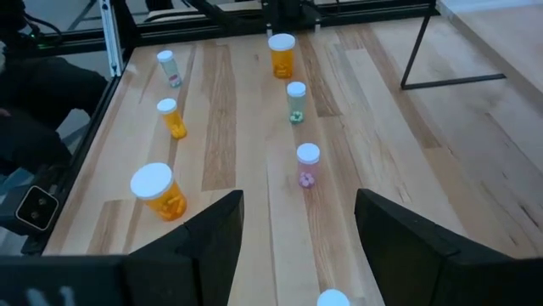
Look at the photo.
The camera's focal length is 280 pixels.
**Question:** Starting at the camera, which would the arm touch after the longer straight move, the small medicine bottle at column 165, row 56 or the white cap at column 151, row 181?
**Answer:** The small medicine bottle.

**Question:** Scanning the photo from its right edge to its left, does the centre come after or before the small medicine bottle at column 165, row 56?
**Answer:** Before.

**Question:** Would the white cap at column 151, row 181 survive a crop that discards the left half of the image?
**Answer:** No.

